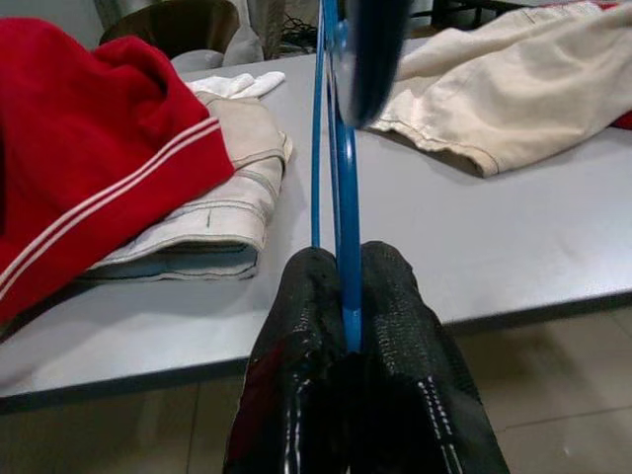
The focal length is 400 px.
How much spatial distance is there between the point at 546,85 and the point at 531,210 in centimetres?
16.0

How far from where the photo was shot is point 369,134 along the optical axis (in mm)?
425

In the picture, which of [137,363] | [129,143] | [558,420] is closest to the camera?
[137,363]

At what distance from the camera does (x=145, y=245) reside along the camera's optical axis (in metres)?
0.254

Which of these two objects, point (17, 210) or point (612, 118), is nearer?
point (17, 210)

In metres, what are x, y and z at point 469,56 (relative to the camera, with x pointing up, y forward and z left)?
(0.196, 0.454, -0.174)

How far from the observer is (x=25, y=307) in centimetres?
25.3

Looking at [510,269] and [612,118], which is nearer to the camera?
[510,269]

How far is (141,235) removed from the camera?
0.871ft

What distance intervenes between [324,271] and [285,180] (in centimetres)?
29.5

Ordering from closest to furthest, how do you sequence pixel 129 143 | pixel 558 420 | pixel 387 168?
pixel 129 143 → pixel 387 168 → pixel 558 420

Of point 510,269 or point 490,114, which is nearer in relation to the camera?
point 510,269

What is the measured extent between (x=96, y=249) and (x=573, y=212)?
1.088 feet

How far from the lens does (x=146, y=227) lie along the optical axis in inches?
10.60

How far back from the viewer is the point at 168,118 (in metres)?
0.283

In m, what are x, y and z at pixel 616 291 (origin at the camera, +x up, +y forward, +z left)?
(-0.035, 0.231, -0.174)

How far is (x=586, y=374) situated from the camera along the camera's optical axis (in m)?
0.901

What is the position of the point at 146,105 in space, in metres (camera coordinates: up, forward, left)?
(0.092, 0.296, 0.124)

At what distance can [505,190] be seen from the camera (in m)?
0.323

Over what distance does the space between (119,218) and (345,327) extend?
0.232m

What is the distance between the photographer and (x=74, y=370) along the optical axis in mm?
225

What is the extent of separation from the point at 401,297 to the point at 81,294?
266 mm

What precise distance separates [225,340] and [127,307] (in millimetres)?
74
